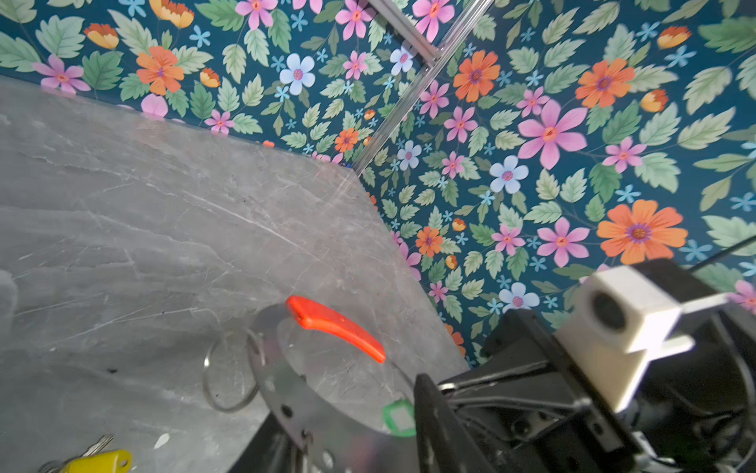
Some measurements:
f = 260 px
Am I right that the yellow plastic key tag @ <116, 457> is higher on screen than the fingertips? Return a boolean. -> false
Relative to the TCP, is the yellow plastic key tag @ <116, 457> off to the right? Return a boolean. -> false
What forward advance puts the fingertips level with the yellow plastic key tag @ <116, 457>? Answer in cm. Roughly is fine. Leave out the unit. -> 8
